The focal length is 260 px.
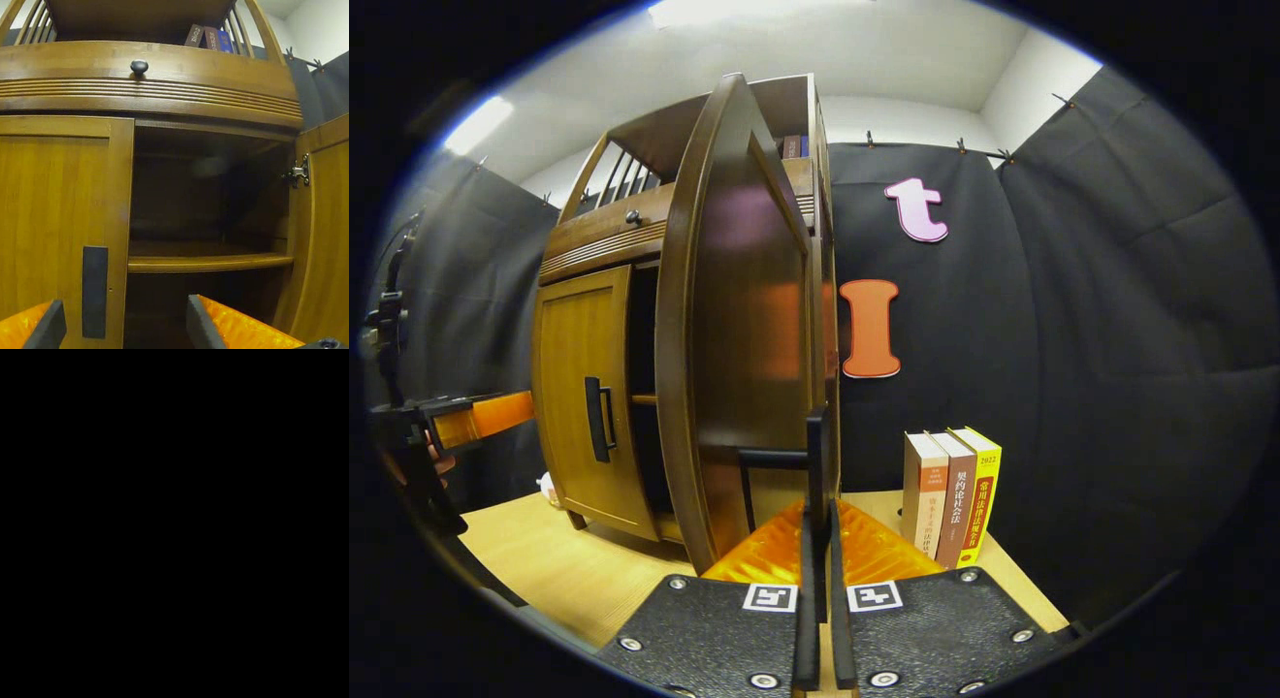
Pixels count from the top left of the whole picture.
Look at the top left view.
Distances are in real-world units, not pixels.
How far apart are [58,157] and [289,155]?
0.377 meters

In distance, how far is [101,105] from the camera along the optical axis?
35.2 cm

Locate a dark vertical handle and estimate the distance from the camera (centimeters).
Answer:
(95, 291), 28.3 centimeters

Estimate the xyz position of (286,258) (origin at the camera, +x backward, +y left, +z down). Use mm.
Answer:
(-379, -191, 151)

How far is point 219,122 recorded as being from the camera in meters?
0.391

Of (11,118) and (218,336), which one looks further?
(11,118)

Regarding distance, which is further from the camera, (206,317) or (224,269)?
(224,269)

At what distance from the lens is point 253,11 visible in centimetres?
52.5

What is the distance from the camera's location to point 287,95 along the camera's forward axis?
16.20 inches

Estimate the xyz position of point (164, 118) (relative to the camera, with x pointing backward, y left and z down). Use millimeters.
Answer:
(-376, 13, -93)

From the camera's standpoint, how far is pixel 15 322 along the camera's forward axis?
0.301 feet

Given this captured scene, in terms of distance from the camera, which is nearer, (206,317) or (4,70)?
(206,317)

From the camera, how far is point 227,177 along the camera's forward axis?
733 millimetres

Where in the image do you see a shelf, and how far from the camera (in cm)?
(208,261), 36.4 cm

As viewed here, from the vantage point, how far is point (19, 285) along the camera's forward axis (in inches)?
11.52

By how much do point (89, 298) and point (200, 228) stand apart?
1.578 ft

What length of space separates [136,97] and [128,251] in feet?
0.830

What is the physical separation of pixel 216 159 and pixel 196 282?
0.410 metres

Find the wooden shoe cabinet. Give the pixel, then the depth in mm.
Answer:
(136,91), 367 mm

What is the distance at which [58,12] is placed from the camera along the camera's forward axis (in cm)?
65.2
